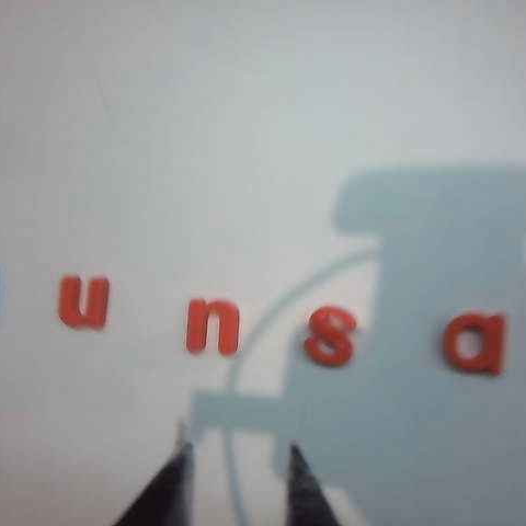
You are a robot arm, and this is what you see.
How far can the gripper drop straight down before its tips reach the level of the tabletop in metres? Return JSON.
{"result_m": 0.114}

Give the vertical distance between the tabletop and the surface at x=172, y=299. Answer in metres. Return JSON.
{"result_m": 0.000}

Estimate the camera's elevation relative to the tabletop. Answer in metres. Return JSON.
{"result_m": 0.209}

